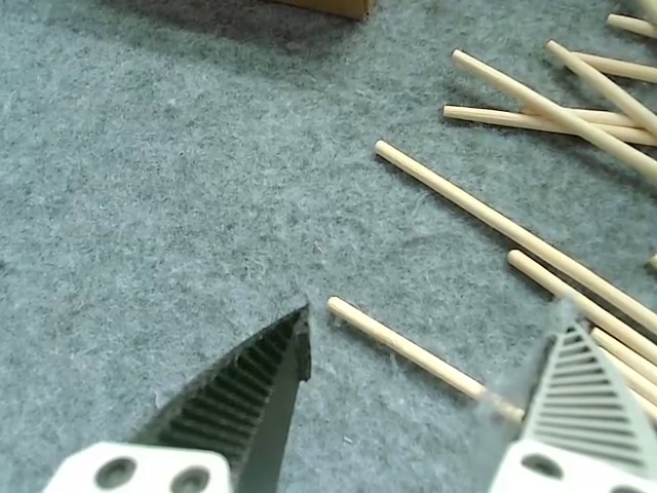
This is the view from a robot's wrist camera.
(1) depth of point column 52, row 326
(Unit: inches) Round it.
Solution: 8 inches
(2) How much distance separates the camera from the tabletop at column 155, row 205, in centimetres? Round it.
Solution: 20 centimetres
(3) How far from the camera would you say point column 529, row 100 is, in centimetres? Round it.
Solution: 19 centimetres
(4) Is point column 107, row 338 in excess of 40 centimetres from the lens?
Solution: No
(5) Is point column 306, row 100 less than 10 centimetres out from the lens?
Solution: No
